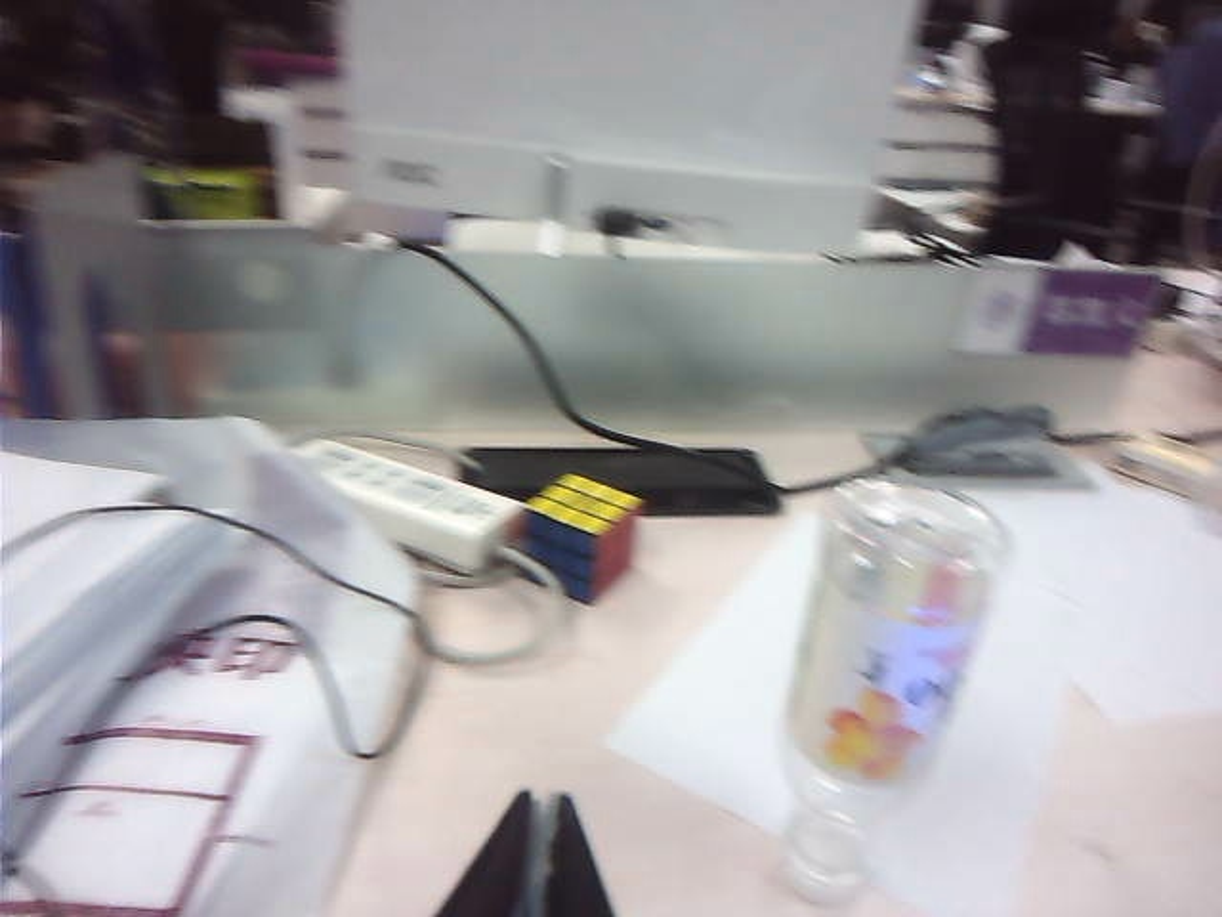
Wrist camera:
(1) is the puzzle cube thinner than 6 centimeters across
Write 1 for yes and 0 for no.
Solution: 0
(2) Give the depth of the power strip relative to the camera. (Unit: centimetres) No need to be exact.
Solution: Looks like 59 centimeters.
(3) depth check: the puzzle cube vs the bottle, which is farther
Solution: The puzzle cube lies farther out.
